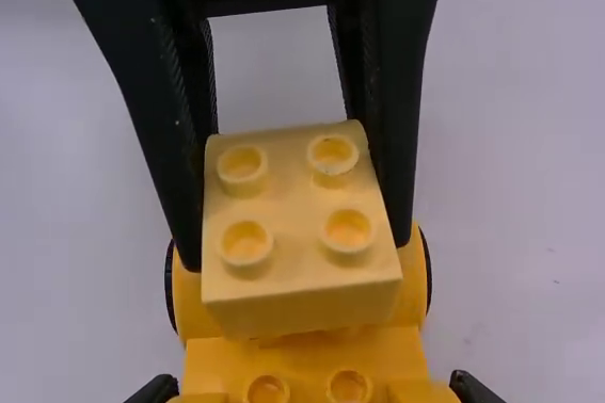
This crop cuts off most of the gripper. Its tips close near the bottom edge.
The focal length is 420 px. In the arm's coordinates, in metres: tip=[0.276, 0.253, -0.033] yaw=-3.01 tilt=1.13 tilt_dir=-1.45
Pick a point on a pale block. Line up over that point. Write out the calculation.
Pale block: at (298, 223)
Going straight down, the gripper lands at: (311, 397)
Gap right in the image ≈ -0.003 m
Gap up in the image ≈ 0.017 m
Image right, in the arm's axes = (cos(yaw), sin(yaw)) = (cos(-3.01), sin(-3.01)) = (-0.991, -0.131)
Image up, in the arm's axes = (-sin(yaw), cos(yaw)) = (0.131, -0.991)
Move = gap right × image right + gap up × image up = -0.003 × (-0.991, -0.131) + 0.017 × (0.131, -0.991) = (0.005, -0.016) m
Target = tip + move = (0.276, 0.253) + (0.005, -0.016) = (0.281, 0.237) m
Length of the move = √(0.005² + (-0.016)²) = 0.017 m
Lined up to begin with (within 0.02 m)? 0.017 < 0.02, so yes
